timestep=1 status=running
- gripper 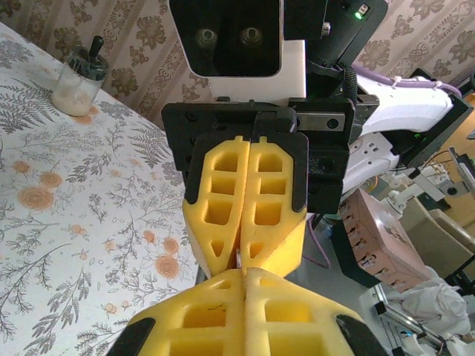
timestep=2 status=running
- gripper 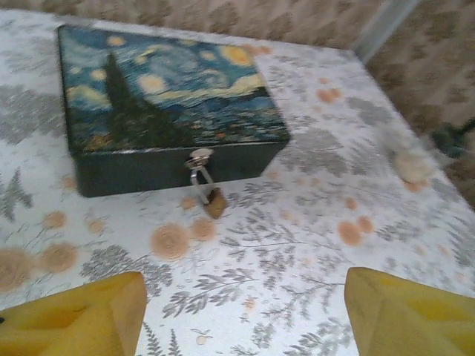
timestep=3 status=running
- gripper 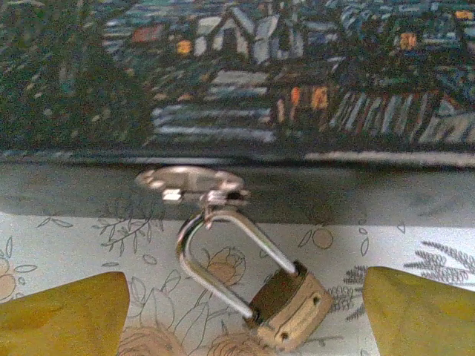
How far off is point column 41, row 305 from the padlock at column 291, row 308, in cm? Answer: 7.6 cm
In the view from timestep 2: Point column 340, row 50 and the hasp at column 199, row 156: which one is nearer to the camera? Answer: the hasp at column 199, row 156
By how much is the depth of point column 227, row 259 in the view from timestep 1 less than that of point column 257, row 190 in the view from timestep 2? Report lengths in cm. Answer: 30.2 cm
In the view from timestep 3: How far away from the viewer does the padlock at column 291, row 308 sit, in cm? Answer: 10.3 cm
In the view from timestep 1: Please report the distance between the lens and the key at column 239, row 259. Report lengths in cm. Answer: 10.7 cm
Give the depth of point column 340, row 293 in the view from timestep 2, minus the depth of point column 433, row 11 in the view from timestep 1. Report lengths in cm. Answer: -22.7 cm
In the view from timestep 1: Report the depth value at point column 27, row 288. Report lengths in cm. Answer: 30.9 cm
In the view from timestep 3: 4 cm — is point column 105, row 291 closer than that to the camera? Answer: no
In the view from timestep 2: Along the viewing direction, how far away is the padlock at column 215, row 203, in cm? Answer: 34.1 cm
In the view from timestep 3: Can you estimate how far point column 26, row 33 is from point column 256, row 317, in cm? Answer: 10.7 cm
